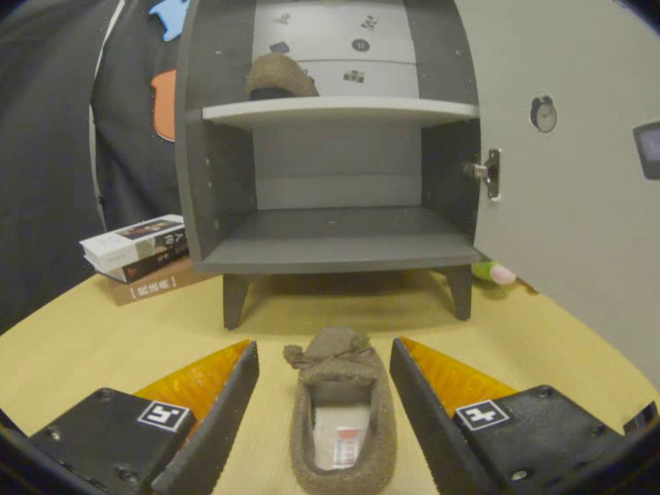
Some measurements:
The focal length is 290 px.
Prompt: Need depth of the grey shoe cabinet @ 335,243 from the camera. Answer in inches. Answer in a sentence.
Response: In this image, the depth of the grey shoe cabinet @ 335,243 is roughly 15 in.

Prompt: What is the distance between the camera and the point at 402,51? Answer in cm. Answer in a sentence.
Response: The z-distance from the camera to the point at 402,51 is 44 cm.

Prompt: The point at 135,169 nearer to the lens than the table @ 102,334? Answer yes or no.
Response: no

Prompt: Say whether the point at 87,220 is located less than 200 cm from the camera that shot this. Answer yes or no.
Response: yes

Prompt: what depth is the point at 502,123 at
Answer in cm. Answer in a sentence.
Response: Measured from the camera, the point at 502,123 is 23 cm away.

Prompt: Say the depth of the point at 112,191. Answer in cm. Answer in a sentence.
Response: The point at 112,191 sits 75 cm from the camera.

